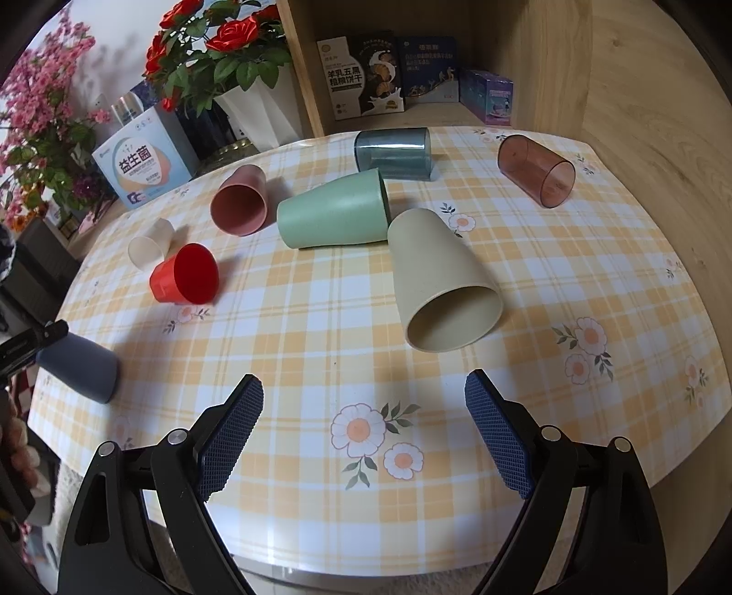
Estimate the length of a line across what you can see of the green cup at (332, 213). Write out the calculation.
Physical span ≈ 6.0 cm
Edge pixels: (327, 182), (338, 245)
Apparent span = √((338 - 327)² + (245 - 182)²) = 64 px
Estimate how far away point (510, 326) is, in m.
0.207
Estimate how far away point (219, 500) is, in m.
0.159
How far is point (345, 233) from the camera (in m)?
0.253
